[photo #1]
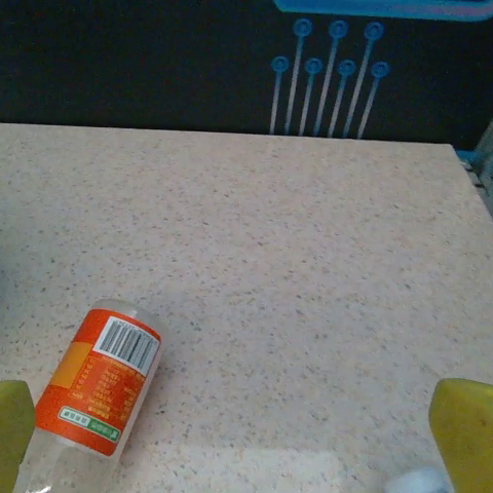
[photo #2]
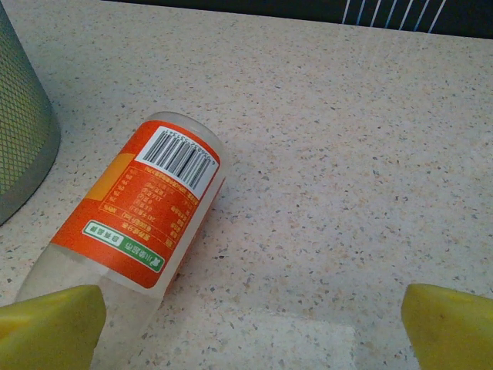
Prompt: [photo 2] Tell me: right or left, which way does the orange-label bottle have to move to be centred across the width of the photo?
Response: Right

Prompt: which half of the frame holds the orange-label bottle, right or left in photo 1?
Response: Left

